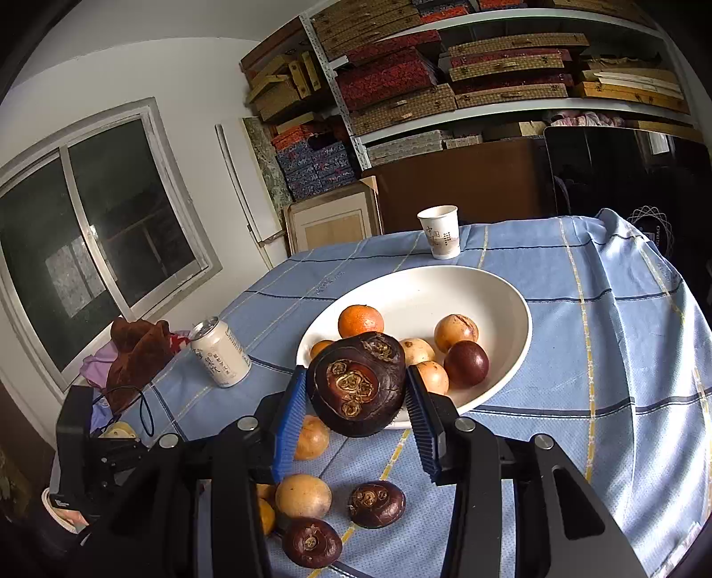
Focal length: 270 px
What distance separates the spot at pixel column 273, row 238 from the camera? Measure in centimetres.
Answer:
Its depth is about 165.4 cm.
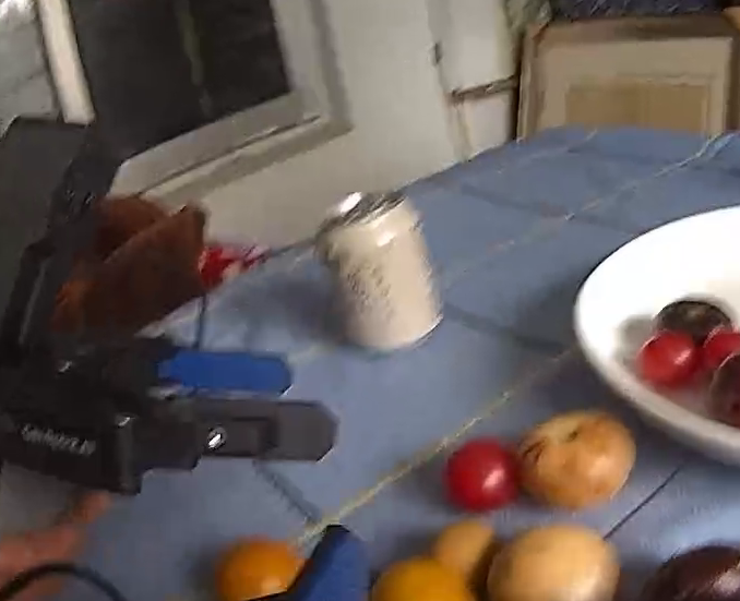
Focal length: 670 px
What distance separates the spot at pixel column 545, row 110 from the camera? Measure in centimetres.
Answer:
Its depth is about 164.7 cm.
